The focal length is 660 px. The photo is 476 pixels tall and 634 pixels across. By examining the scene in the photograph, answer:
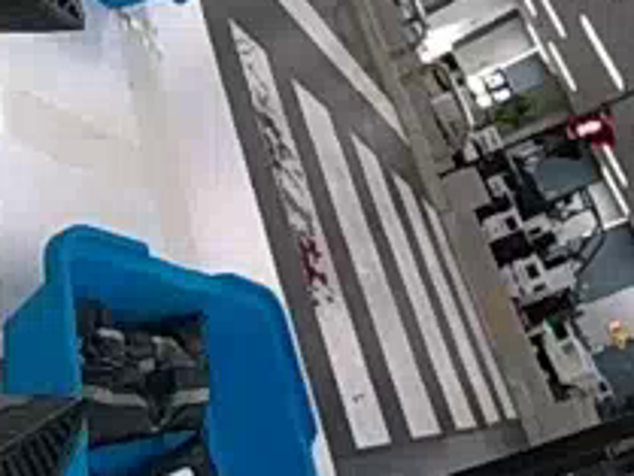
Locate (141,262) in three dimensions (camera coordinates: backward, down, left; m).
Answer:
(-0.401, 0.014, 0.107)

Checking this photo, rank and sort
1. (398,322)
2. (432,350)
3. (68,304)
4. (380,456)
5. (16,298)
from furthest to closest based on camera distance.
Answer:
(432,350), (398,322), (380,456), (16,298), (68,304)

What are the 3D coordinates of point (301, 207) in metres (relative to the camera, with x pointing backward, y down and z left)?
(-3.226, -0.151, 0.074)

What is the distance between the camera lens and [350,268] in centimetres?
351.3

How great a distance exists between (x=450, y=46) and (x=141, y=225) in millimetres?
8142

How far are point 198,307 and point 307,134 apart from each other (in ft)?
11.118

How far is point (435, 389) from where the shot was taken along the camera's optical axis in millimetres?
4071

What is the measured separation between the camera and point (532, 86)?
8004mm

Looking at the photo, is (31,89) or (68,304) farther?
(31,89)

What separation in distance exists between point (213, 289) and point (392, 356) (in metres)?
3.193

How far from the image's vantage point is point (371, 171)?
195.92 inches

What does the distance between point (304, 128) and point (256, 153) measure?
2.992ft

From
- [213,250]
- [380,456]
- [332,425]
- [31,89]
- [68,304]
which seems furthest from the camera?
[380,456]

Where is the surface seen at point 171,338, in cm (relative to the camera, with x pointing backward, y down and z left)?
(-43.6, 6.5, 9.5)

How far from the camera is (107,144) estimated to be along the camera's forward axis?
0.544 meters

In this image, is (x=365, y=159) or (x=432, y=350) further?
(x=365, y=159)

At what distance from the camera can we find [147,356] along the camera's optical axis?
0.415m

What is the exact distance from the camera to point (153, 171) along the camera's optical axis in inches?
23.29

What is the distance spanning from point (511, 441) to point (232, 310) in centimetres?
548.1

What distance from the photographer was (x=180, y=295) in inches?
17.47

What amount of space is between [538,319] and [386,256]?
235.25 inches

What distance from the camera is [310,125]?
12.872 ft

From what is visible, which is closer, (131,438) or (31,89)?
(131,438)
